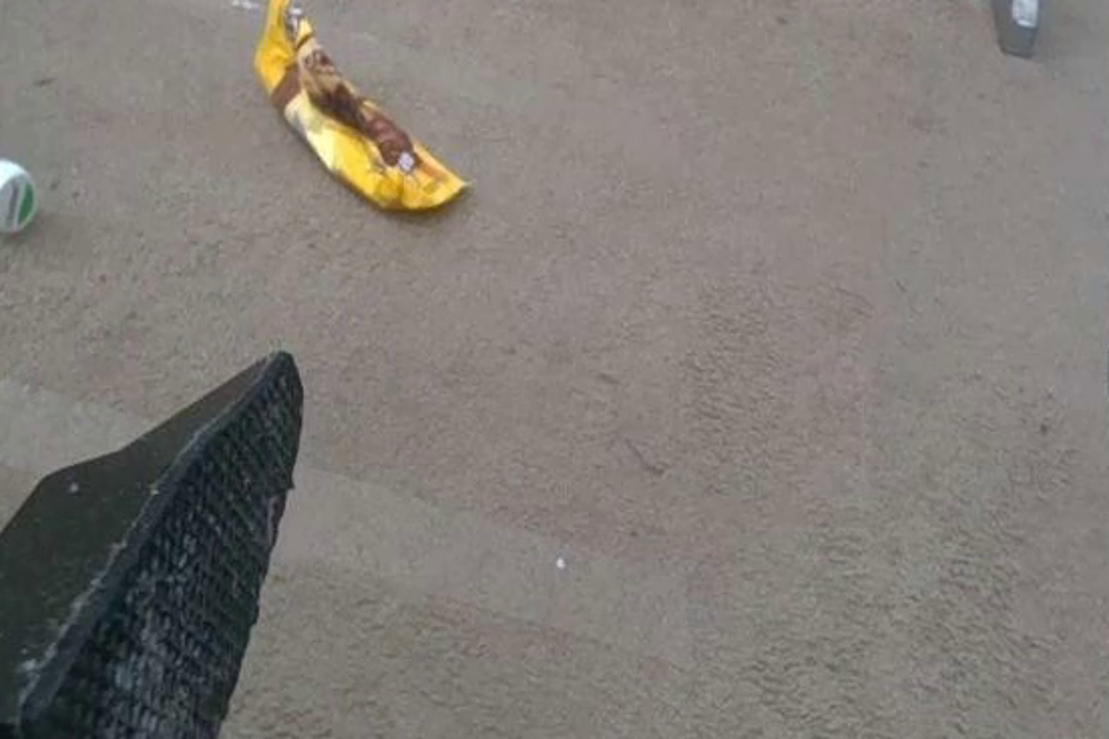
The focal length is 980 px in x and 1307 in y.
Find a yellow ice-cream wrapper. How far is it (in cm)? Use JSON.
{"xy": [342, 125], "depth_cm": 72.9}
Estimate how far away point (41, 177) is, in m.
0.682
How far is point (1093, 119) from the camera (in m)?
1.005
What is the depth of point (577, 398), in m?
0.613
